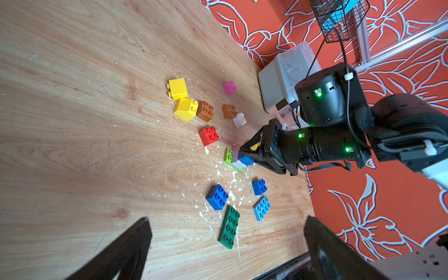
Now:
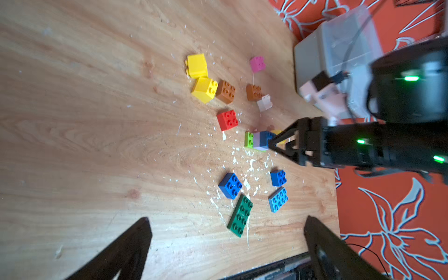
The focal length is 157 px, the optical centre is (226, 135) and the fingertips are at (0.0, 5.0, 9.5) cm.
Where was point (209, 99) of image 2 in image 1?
[190, 117]
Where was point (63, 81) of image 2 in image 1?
[48, 103]
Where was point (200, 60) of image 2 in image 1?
[181, 83]
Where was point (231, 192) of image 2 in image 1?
[219, 203]
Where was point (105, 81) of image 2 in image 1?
[92, 102]
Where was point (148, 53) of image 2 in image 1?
[132, 77]
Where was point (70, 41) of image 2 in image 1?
[56, 67]
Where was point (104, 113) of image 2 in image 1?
[90, 132]
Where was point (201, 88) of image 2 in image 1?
[183, 108]
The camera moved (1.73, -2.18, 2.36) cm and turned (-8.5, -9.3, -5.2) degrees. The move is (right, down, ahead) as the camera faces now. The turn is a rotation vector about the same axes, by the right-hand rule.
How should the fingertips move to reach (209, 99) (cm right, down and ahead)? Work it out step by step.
Same point in image 1: (190, 117)
Lens distortion: small
With the camera's turn undone = (190, 117) rotated by (8.5, 9.3, 5.2) degrees = (218, 91)
Shift in x = 218 - 209 = 9 px, too small to triangulate
Estimated depth ≈ 28.0 cm
Right of the camera ≈ -3.0 cm
Down from the camera ≈ -6.0 cm
Offset = (right, down, depth) - fingertips = (-3.0, -6.0, 28.0) - (0.0, 5.0, 9.5) = (-3.0, -11.0, 18.5) cm
Between the fingers? no
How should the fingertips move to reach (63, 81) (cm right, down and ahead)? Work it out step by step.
Same point in image 1: (48, 103)
Lens distortion: small
With the camera's turn undone = (48, 103) rotated by (8.5, 9.3, 5.2) degrees = (95, 71)
Shift in x = 95 - 63 = 32 px
Pixels from centre = 95 - 226 = -131 px
Depth = (focal length · move right - pixels from centre · move ahead) / shift = (157 · 1.73 - (-131) · 2.36) / 32 = (271.61 - (-309.16)) / 32 = 580.77 / 32 = 18.1 cm
Right of the camera ≈ -18.9 cm
Down from the camera ≈ -5.9 cm
Offset = (right, down, depth) - fingertips = (-18.9, -5.9, 18.1) - (0.0, 5.0, 9.5) = (-18.9, -10.9, 8.6) cm
Between the fingers? no
